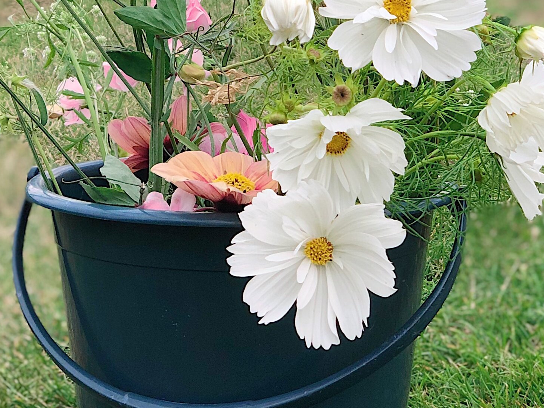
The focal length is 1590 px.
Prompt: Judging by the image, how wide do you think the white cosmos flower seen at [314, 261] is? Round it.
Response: I'd estimate 10 cm.

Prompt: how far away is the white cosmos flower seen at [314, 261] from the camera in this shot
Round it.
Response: Maybe 94 cm.

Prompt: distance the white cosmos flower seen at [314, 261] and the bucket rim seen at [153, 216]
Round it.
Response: It comes to 11 cm.

